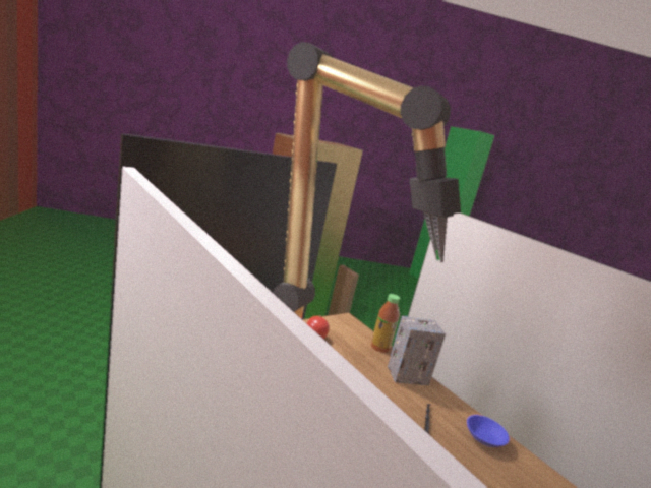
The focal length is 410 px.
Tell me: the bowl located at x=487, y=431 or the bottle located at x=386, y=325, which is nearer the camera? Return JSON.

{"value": "bowl"}

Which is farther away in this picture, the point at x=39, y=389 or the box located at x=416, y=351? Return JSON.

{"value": "point at x=39, y=389"}

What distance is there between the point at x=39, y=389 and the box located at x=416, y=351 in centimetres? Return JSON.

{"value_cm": 163.7}

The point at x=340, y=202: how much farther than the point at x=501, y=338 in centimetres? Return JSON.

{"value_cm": 102.8}

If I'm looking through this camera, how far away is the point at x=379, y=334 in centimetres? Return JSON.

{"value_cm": 115.8}

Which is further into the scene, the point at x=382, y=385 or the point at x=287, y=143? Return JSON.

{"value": "point at x=287, y=143"}

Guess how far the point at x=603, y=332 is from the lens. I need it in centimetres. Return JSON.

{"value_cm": 107.8}

